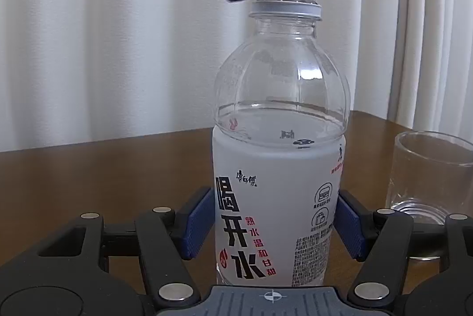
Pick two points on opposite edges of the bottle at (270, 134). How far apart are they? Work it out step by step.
Actual size ≈ 4.9 cm
Edge pixels: (213, 131), (344, 138)
Apparent size = √((344 - 213)² + (138 - 131)²) = 131 px
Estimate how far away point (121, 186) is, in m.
0.324
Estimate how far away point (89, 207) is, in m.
0.277
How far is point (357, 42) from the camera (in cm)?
60.9
